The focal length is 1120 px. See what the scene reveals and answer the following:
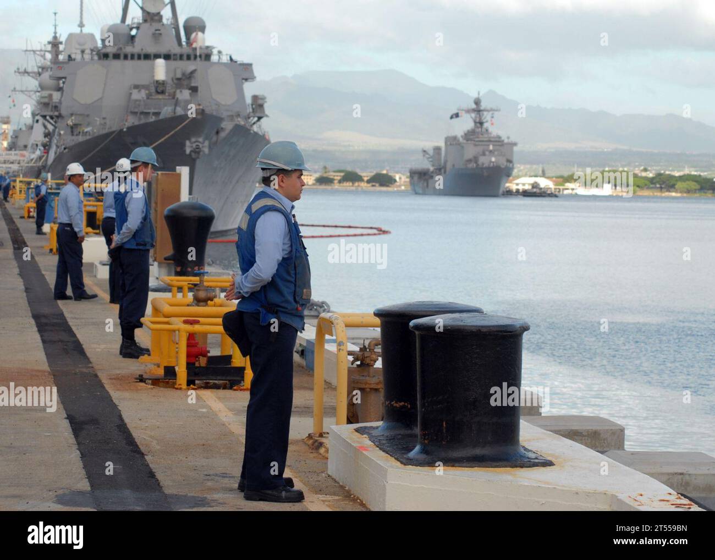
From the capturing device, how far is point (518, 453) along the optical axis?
5738 mm

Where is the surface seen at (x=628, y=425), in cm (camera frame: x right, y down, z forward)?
(342, 183, 1410)

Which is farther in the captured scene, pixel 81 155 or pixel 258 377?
pixel 81 155

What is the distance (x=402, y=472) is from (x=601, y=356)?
16.6 m

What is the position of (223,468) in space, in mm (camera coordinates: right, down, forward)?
(-813, 1143, 6777)

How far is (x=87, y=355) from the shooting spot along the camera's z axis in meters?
11.2

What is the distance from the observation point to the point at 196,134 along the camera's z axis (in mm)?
46969

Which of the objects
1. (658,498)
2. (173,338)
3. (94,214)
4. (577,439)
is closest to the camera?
(658,498)

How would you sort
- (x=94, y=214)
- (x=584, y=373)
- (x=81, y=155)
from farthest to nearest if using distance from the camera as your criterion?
(x=81, y=155) > (x=94, y=214) > (x=584, y=373)

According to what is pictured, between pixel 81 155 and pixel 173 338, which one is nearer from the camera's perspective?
pixel 173 338

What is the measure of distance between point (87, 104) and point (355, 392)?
49.1 meters

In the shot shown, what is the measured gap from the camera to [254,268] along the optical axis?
19.1ft

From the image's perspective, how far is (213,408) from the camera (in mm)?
8789

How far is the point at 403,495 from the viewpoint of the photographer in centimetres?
540

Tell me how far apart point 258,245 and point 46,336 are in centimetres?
734

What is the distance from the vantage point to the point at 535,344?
23.4m

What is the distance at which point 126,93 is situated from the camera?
53688 mm

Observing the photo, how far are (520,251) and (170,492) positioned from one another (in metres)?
54.5

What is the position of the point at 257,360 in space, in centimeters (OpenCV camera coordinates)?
(-53, 43, 597)

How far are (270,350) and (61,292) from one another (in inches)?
431

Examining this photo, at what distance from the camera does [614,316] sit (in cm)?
3012

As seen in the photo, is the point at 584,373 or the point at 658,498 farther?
the point at 584,373

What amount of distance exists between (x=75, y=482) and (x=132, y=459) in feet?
2.18
